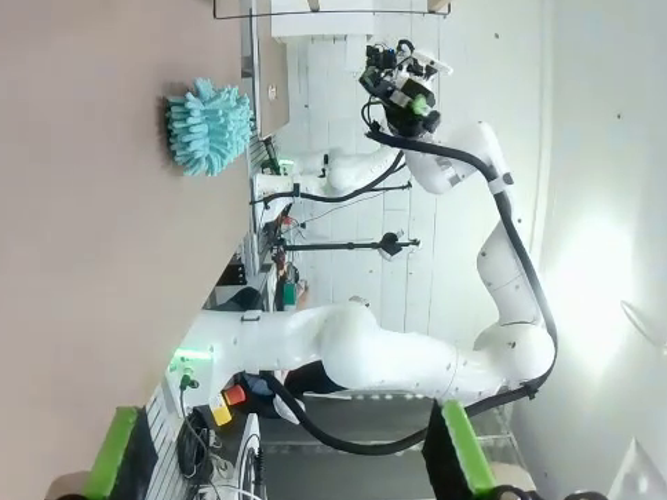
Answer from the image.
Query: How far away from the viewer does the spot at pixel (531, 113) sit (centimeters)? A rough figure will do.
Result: 346 cm.
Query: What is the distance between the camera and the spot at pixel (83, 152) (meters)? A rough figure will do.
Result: 0.33 m.
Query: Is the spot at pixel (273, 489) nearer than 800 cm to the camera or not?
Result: Yes.
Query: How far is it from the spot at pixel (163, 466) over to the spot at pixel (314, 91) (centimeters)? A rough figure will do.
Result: 281 cm.
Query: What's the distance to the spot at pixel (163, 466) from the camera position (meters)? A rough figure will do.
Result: 0.80 m.
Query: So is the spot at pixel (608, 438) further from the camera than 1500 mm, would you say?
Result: Yes.
